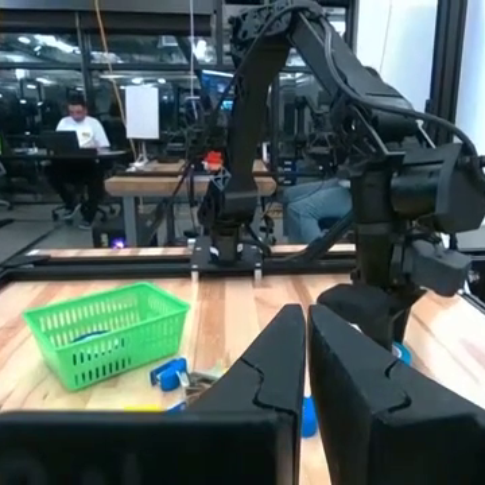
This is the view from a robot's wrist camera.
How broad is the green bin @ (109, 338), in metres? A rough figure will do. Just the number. 0.15
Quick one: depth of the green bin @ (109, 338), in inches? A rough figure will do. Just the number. 17
